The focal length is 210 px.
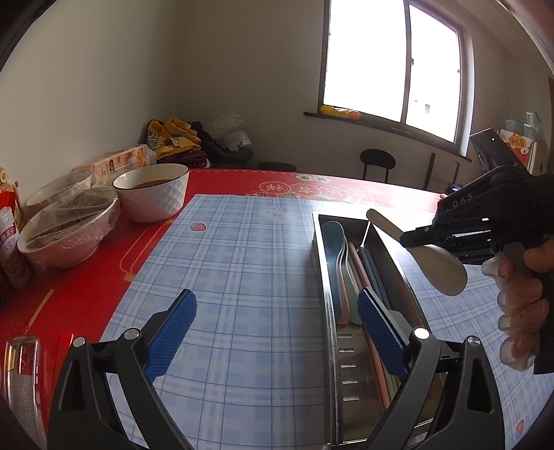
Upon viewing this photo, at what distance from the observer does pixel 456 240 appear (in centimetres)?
15.4

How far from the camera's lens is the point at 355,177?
1.331 metres

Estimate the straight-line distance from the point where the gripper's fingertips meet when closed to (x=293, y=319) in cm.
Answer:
8.1

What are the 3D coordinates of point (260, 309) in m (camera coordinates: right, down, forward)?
(-0.015, 0.078, 0.200)

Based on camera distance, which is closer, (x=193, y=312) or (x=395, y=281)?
(x=193, y=312)

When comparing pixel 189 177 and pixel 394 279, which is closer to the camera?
pixel 394 279

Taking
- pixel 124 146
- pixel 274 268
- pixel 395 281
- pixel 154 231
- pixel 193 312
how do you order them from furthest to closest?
pixel 124 146, pixel 154 231, pixel 274 268, pixel 395 281, pixel 193 312

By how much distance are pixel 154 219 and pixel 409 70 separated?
184.3 cm

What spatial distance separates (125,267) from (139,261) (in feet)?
0.074

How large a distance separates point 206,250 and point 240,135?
886 millimetres

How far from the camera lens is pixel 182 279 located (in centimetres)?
22.3

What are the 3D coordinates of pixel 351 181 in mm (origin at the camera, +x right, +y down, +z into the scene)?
(229, -149, 605)

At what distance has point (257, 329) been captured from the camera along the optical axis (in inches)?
7.08

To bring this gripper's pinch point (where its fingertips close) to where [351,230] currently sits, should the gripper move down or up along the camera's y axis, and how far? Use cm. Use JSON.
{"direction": "up", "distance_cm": 3.4}

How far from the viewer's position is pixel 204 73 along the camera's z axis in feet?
3.249

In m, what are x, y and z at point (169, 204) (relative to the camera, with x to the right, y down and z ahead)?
(-0.173, -0.042, 0.319)

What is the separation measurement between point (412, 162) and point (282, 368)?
1.626 metres

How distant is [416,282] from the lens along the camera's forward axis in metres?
0.239

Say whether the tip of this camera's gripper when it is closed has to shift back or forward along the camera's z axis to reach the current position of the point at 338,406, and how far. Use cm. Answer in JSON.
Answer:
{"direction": "back", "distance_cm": 4.3}

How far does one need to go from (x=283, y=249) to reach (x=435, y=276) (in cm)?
19.4

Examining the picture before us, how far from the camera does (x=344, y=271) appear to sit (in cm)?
22.5

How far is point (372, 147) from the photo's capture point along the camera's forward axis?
1.236 meters

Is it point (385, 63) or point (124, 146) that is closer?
point (124, 146)

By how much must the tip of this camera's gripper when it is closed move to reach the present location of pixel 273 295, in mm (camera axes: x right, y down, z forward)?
(-2, 33, 87)

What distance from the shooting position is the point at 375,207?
0.448 meters

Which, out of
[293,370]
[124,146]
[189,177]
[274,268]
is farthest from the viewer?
[124,146]

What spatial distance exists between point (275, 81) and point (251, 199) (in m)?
1.032
